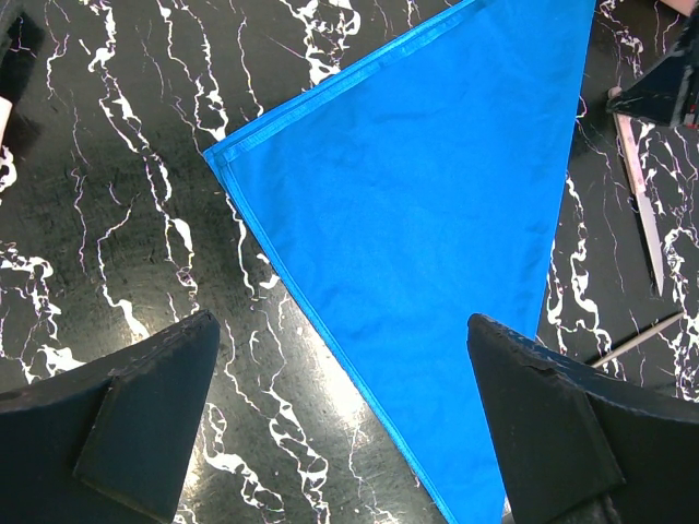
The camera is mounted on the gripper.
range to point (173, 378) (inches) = 4
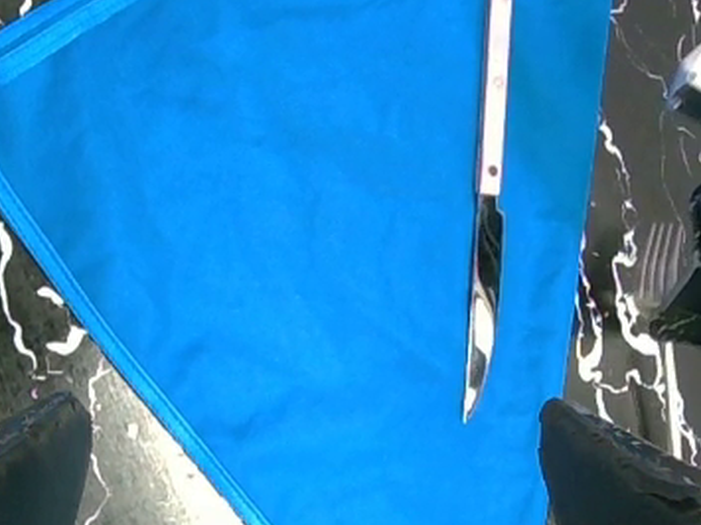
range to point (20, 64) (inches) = 12
